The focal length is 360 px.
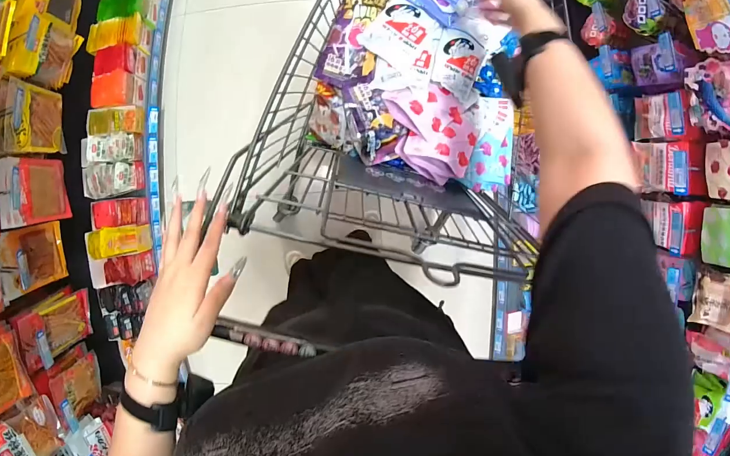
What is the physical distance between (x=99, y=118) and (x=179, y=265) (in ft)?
3.637

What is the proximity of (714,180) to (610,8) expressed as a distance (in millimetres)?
655

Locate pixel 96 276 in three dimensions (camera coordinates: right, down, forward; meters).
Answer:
(-0.909, 0.171, 0.946)

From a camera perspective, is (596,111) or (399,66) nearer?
(596,111)

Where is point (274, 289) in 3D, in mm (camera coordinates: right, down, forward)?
(-344, 235, 1314)

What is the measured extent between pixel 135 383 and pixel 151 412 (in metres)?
0.033

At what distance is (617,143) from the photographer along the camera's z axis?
238 mm

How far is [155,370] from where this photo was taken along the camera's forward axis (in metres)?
0.283

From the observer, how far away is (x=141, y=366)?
0.280m

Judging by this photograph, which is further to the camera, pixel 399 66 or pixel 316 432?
pixel 399 66

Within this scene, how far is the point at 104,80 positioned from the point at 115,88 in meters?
0.056

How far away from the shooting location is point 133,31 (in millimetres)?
920

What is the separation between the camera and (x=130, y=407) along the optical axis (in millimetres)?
272

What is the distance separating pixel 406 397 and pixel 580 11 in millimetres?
1275

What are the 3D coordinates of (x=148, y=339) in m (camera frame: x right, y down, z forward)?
(-0.211, 0.109, 0.287)

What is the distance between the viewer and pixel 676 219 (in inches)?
22.79

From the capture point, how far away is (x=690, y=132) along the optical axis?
57.0 centimetres

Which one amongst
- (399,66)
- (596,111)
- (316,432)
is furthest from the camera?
(399,66)

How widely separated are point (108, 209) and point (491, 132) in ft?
3.978

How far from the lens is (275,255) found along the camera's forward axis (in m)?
1.273

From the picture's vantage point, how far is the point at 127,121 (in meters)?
1.045

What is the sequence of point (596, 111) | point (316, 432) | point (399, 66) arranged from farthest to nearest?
point (399, 66)
point (596, 111)
point (316, 432)
